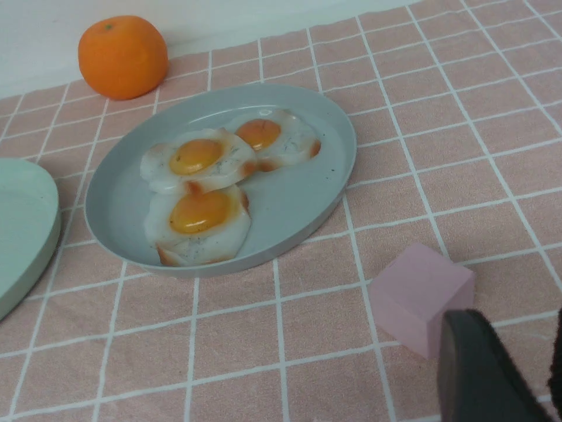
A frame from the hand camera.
Q1. Which of the spot at pixel x=557, y=103 or the spot at pixel x=117, y=142 is the shorter distance from the camera?
A1. The spot at pixel x=557, y=103

Q2. Depth to the spot at pixel x=389, y=193, please. Round it.
A2. 33 cm

Q3. Which is farther from the spot the photo was taken from, the spot at pixel x=239, y=83 or the spot at pixel x=240, y=386?
A3. The spot at pixel x=239, y=83

Q4. I need to know: is the spot at pixel x=108, y=234 nearer the camera than the spot at pixel x=109, y=111 is? Answer yes or no.
A4. Yes

Q5. What distance separates the spot at pixel x=389, y=193 from the spot at pixel x=109, y=111? Round it.
A5. 28 cm

